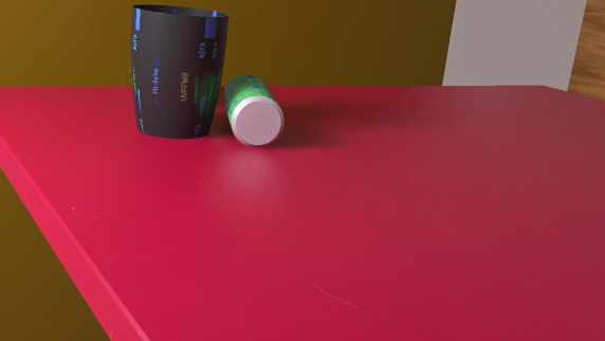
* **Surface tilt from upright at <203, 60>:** 3°
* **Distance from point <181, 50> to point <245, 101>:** 8 cm
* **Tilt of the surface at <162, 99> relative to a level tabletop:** 83°
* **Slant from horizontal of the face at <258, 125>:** 90°
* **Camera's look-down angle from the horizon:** 16°
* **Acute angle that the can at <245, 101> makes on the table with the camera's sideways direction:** 80°
